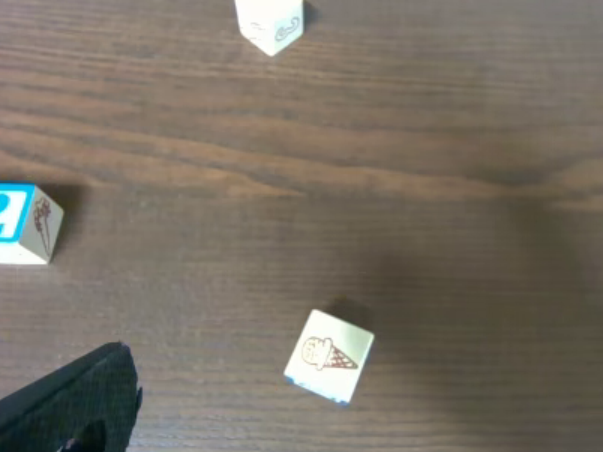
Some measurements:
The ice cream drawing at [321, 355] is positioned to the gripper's left.
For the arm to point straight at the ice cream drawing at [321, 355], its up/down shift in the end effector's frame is 7.4 cm down.
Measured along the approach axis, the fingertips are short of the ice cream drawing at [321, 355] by 9.0 cm.
